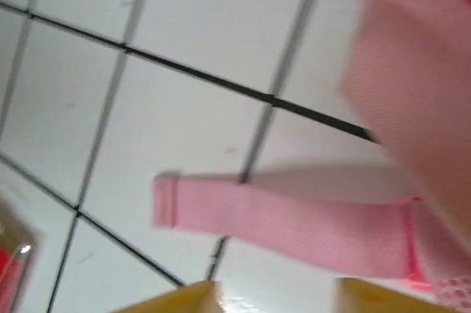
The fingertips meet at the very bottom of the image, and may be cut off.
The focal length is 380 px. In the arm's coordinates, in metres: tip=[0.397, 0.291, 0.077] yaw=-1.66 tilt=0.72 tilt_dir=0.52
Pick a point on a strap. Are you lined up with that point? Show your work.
Strap: pixel (286, 224)
Where the gripper would land if lowered straight down: (347, 260)
Offset right in the picture: about -0.024 m
Offset up in the picture: about 0.014 m
Picture right, in the arm's axes = (cos(yaw), sin(yaw)) = (cos(-1.66), sin(-1.66)) = (-0.089, -0.996)
Picture up, in the arm's axes = (-sin(yaw), cos(yaw)) = (0.996, -0.089)
Move = offset right * picture right + offset up * picture up = -0.024 * (-0.089, -0.996) + 0.014 * (0.996, -0.089) = (0.016, 0.023) m
Target = tip + move = (0.397, 0.291) + (0.016, 0.023) = (0.413, 0.314) m
Distance to move = sqrt(0.016^2 + 0.023^2) = 0.028 m
Lined up (within 0.02 m)? 0.028 >= 0.02, so no
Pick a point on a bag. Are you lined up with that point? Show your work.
Bag: pixel (470, 108)
Where the gripper would land if lowered straight down: (347, 260)
Offset right in the picture: about 0.047 m
Offset up in the picture: about 0.053 m
Picture right, in the arm's axes = (cos(yaw), sin(yaw)) = (cos(-1.66), sin(-1.66)) = (-0.089, -0.996)
Picture up, in the arm's axes = (-sin(yaw), cos(yaw)) = (0.996, -0.089)
Move = offset right * picture right + offset up * picture up = 0.047 * (-0.089, -0.996) + 0.053 * (0.996, -0.089) = (0.049, -0.052) m
Target = tip + move = (0.397, 0.291) + (0.049, -0.052) = (0.446, 0.239) m
Distance to move = sqrt(0.049^2 + (-0.052)^2) = 0.071 m
Lined up (within 0.02 m)? 0.071 >= 0.02, so no
